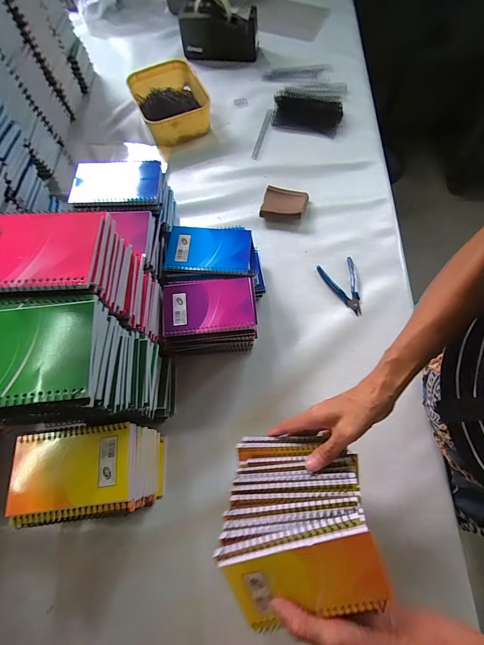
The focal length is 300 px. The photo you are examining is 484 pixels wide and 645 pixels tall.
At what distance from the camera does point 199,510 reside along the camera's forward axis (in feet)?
1.422

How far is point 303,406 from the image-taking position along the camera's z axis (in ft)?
1.609

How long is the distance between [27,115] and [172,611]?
0.902 m

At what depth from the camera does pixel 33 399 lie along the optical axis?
229 mm

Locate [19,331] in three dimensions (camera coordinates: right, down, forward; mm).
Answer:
(-185, 7, 249)

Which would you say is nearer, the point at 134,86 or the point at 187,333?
the point at 187,333

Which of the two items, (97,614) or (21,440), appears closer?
(21,440)

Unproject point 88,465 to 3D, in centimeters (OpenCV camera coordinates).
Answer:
(-17.2, 16.0, 33.7)

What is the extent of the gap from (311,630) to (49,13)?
1.136m

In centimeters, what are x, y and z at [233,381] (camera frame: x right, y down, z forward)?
(-1.4, 9.9, 50.8)

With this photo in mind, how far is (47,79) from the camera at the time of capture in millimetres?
677

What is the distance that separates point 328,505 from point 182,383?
29.6 cm

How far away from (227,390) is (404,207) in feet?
6.060

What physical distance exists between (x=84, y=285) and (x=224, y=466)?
335 mm

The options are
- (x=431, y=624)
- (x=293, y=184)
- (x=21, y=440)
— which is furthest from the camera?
(x=293, y=184)

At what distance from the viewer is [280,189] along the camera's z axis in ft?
2.141

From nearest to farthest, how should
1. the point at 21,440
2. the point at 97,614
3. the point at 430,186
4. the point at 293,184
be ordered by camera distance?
the point at 21,440 → the point at 97,614 → the point at 293,184 → the point at 430,186

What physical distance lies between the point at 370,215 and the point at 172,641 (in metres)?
0.766

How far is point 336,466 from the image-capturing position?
0.333 m

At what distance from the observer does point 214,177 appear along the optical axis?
0.690 m

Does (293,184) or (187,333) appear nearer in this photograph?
(187,333)

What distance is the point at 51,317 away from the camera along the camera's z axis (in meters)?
0.250

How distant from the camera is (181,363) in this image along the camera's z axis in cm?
51.1
